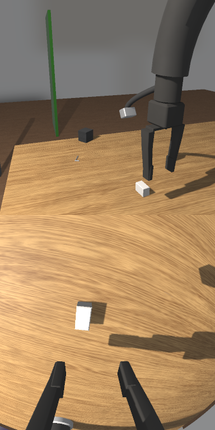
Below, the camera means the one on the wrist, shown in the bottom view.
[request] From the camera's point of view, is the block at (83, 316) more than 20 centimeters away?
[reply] no
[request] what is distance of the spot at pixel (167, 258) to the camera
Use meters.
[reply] Somewhere near 0.168 meters.
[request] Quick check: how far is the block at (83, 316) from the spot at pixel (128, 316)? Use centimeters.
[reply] About 7.1 centimeters.
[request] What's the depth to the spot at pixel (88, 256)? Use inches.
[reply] It's 6.1 inches away.
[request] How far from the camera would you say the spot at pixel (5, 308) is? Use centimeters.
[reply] Depth: 16.4 centimeters.
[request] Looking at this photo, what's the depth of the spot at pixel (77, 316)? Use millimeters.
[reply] I'd say 163 millimeters.
